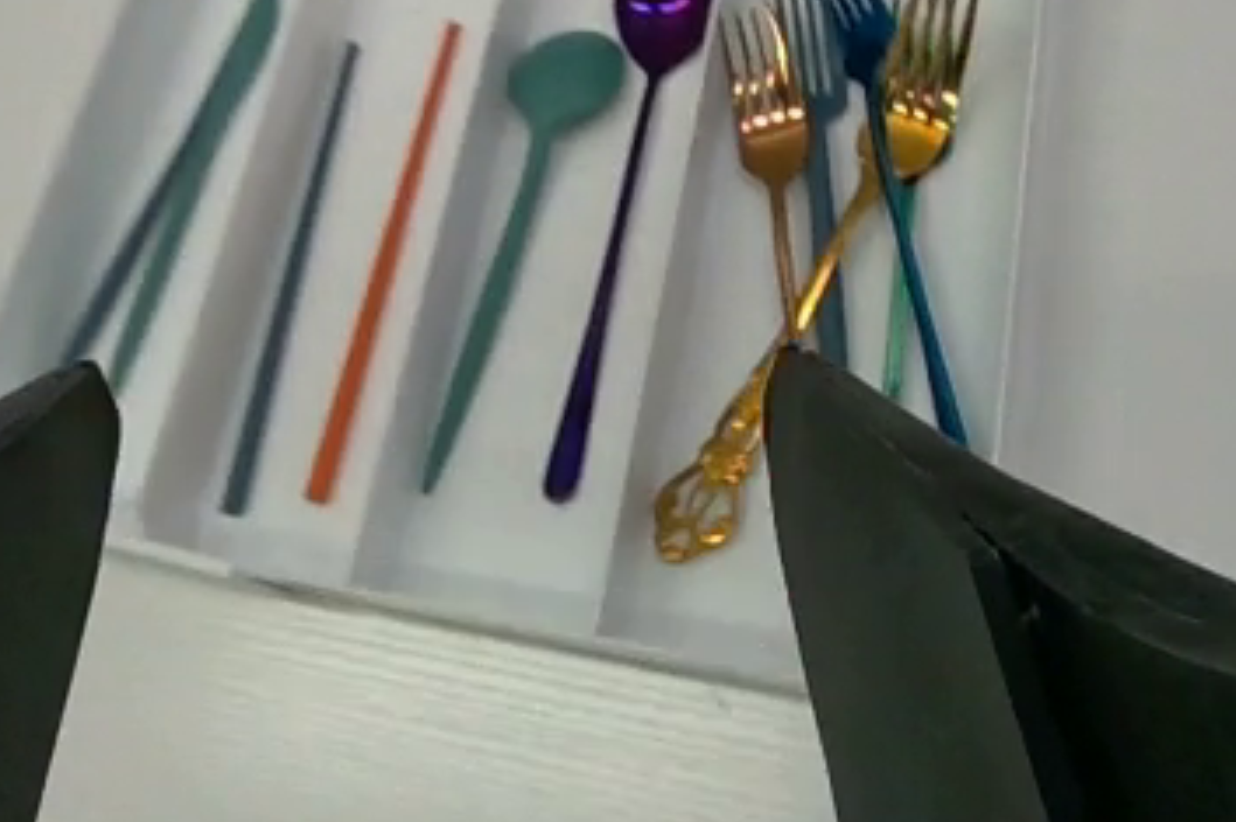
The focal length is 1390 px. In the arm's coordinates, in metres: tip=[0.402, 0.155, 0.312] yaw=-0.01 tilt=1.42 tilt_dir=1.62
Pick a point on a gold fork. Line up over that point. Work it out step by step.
Gold fork: pixel (695, 512)
Going straight down, the gripper lands at: (840, 773)
Offset right in the image ~ -0.033 m
Offset up in the image ~ 0.075 m
Image right, in the arm's axes = (cos(yaw), sin(yaw)) = (cos(-0.01), sin(-0.01)) = (1.000, -0.010)
Image up, in the arm's axes = (-sin(yaw), cos(yaw)) = (0.010, 1.000)
Move = offset right * image right + offset up * image up = -0.033 * (1.000, -0.010) + 0.075 * (0.010, 1.000) = (-0.032, 0.075) m
Goal = tip + move = (0.402, 0.155) + (-0.032, 0.075) = (0.370, 0.230) m
Length of the move = sqrt((-0.032)**2 + 0.075**2) = 0.082 m
Lined up already (within 0.02 m)? 0.082 >= 0.02, so no
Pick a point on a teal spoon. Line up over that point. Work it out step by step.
Teal spoon: pixel (561, 85)
Going straight down, the gripper lands at: (840, 773)
Offset right in the image ~ -0.065 m
Offset up in the image ~ 0.233 m
Image right, in the arm's axes = (cos(yaw), sin(yaw)) = (cos(-0.01), sin(-0.01)) = (1.000, -0.010)
Image up, in the arm's axes = (-sin(yaw), cos(yaw)) = (0.010, 1.000)
Move = offset right * image right + offset up * image up = -0.065 * (1.000, -0.010) + 0.233 * (0.010, 1.000) = (-0.063, 0.234) m
Goal = tip + move = (0.402, 0.155) + (-0.063, 0.234) = (0.339, 0.389) m
Length of the move = sqrt((-0.063)**2 + 0.234**2) = 0.242 m
Lined up already (within 0.02 m)? 0.242 >= 0.02, so no
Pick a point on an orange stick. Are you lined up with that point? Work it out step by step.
Orange stick: pixel (446, 61)
Going straight down, the gripper lands at: (840, 773)
Offset right in the image ~ -0.113 m
Offset up in the image ~ 0.261 m
Image right, in the arm's axes = (cos(yaw), sin(yaw)) = (cos(-0.01), sin(-0.01)) = (1.000, -0.010)
Image up, in the arm's axes = (-sin(yaw), cos(yaw)) = (0.010, 1.000)
Move = offset right * image right + offset up * image up = -0.113 * (1.000, -0.010) + 0.261 * (0.010, 1.000) = (-0.110, 0.262) m
Goal = tip + move = (0.402, 0.155) + (-0.110, 0.262) = (0.292, 0.417) m
Length of the move = sqrt((-0.110)**2 + 0.262**2) = 0.284 m
Lined up (within 0.02 m)? 0.284 >= 0.02, so no
